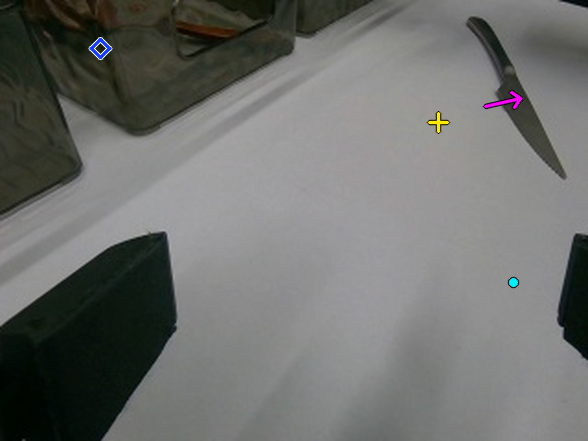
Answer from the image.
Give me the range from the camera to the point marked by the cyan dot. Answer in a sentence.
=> It's about 17.2 cm away.
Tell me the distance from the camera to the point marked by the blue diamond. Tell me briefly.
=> About 19.3 cm from the camera.
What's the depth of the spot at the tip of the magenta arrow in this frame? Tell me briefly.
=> About 27.9 cm from the camera.
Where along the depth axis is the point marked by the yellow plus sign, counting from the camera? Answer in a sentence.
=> I'd estimate 25.4 cm.
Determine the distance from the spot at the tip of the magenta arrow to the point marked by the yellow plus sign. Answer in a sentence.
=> My estimate is 8.1 cm.
